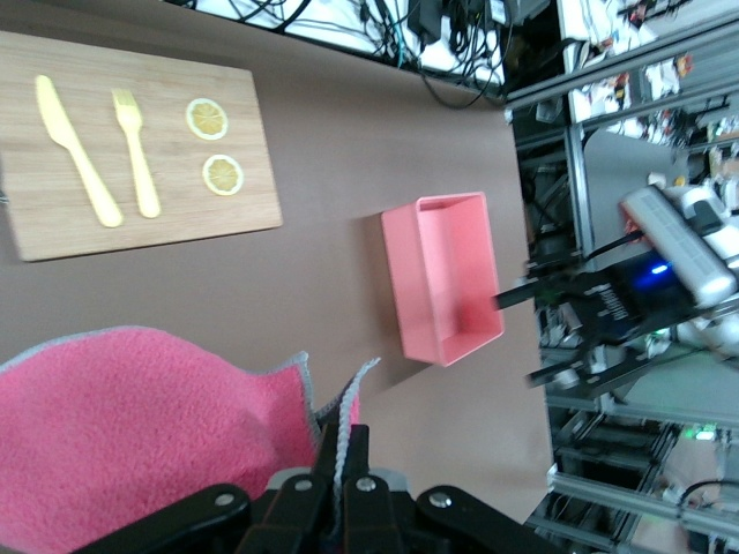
depth at pixel (62, 107) (centimeters): 51.4
distance from pixel (389, 308) to pixel (316, 438) (centimeters): 73.9
pixel (577, 117) compared to pixel (643, 337), nearer: pixel (643, 337)
depth to pixel (316, 438) (centimeters): 17.6
